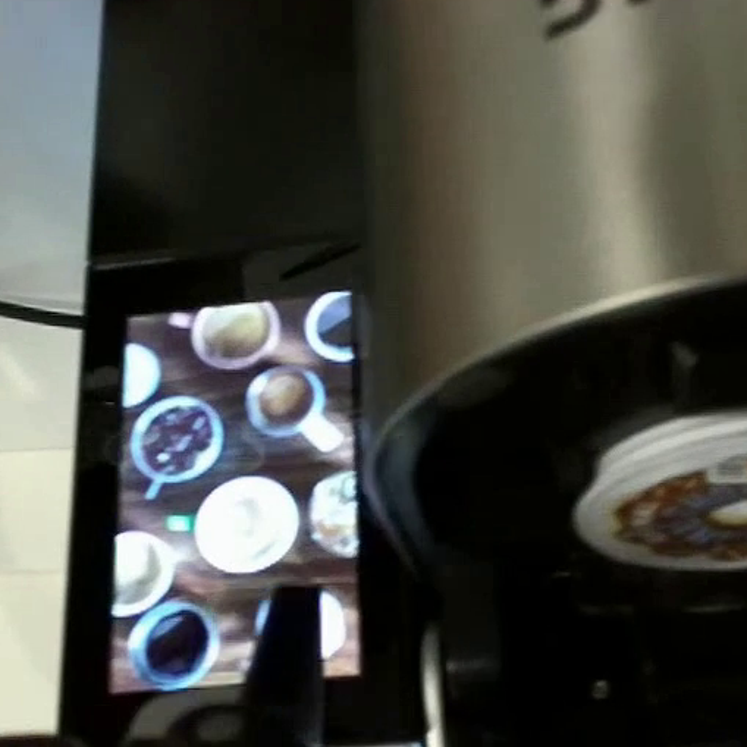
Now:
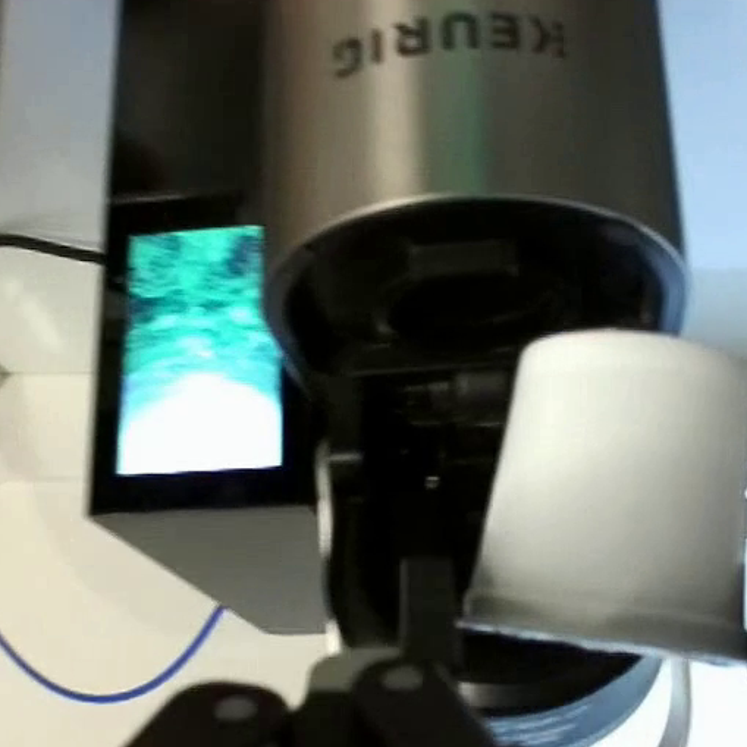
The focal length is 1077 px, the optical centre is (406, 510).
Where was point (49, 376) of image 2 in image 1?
[22, 453]
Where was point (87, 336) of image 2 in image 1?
[67, 410]
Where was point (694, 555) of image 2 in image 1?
moved
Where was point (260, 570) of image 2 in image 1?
out of view
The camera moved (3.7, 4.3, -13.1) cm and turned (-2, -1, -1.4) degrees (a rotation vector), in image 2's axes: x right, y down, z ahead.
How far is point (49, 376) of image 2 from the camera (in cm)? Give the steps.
In image 1: (22, 453)
Lens distortion: small
Without the rotation = (22, 453) rotated by (2, 1, 1.4) degrees = (44, 407)
Shift in y = 407 - 376 = 31 px
Pixels from centre = 407 - 510 = -103 px
Depth = (focal length * move down - pixels from centre * move ahead) / shift = (1077 * 4.3 - (-103) * (-13.1)) / 31 = (4631.1 - 1349.3) / 31 = 3281.8 / 31 = 105.9 cm
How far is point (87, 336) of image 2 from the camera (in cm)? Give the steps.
In image 1: (67, 410)
Lens distortion: small
Without the rotation = (67, 410) rotated by (2, 1, 1.4) degrees = (89, 365)
Shift in y = 365 - 336 = 29 px
Pixels from centre = 365 - 510 = -145 px
Depth = (focal length * move down - pixels from centre * move ahead) / shift = (1077 * 4.3 - (-145) * (-13.1)) / 29 = (4631.1 - 1899.5) / 29 = 2731.6 / 29 = 94.2 cm
